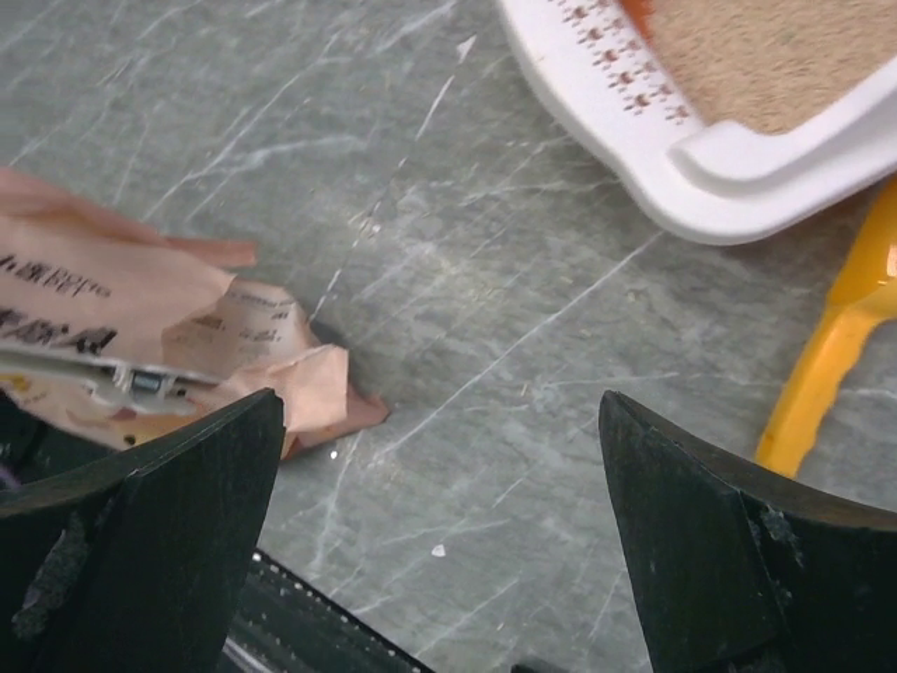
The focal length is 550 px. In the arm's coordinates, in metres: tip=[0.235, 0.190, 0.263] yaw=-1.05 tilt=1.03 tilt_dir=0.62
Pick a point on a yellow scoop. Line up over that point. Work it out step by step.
Yellow scoop: at (861, 300)
Going straight down, the gripper lands at: (515, 408)
Offset right in the image ≈ 0.213 m
Offset up in the image ≈ 0.064 m
Image right, in the arm's axes = (cos(yaw), sin(yaw)) = (cos(-1.05), sin(-1.05)) = (0.498, -0.867)
Image up, in the arm's axes = (-sin(yaw), cos(yaw)) = (0.867, 0.498)
Move = offset right × image right + offset up × image up = 0.213 × (0.498, -0.867) + 0.064 × (0.867, 0.498) = (0.162, -0.153) m
Target = tip + move = (0.235, 0.190) + (0.162, -0.153) = (0.397, 0.037) m
Distance to move = √(0.162² + (-0.153)²) = 0.223 m
Lined up before the move (within 0.02 m)? 0.223 ≥ 0.02, so no
